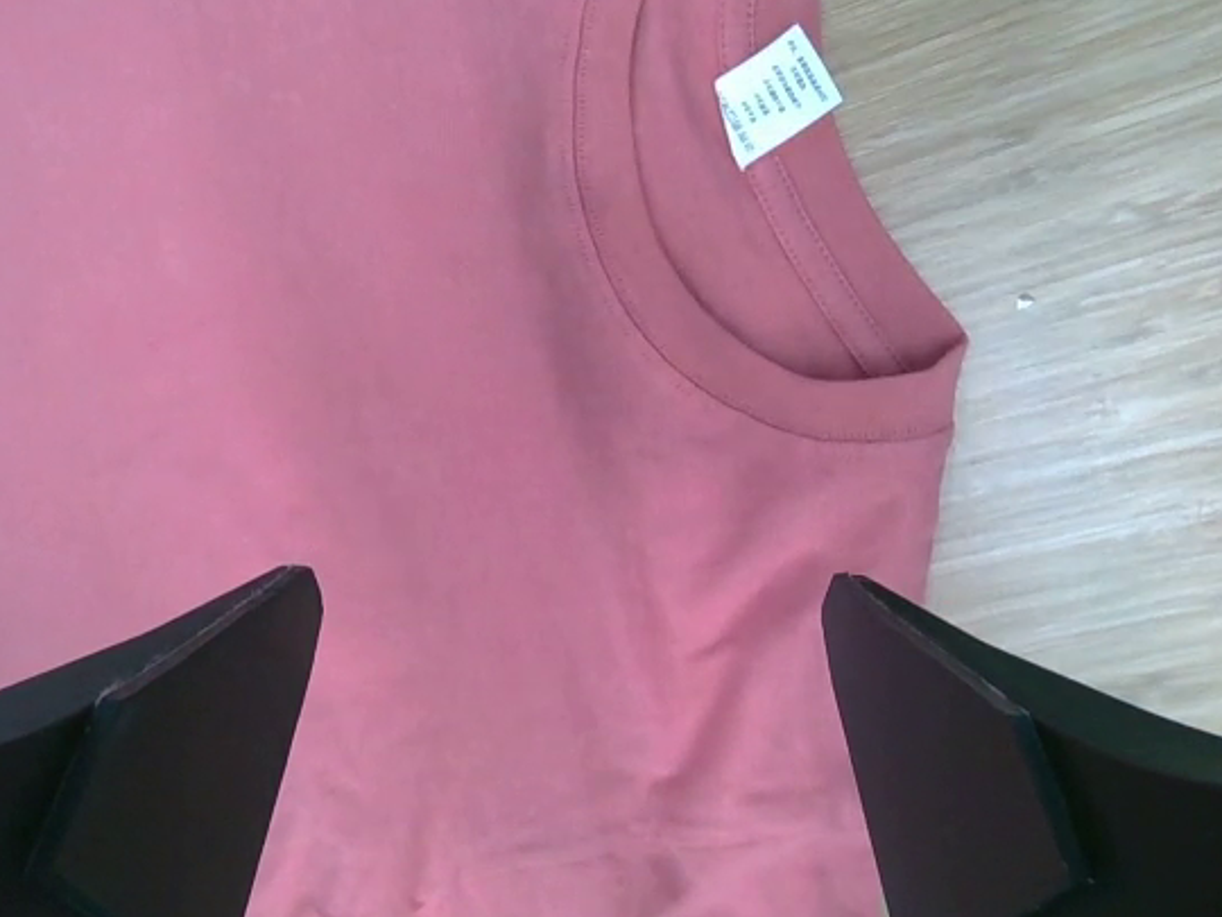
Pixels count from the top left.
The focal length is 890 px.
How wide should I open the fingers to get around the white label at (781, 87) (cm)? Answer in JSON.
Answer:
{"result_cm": 3.2}
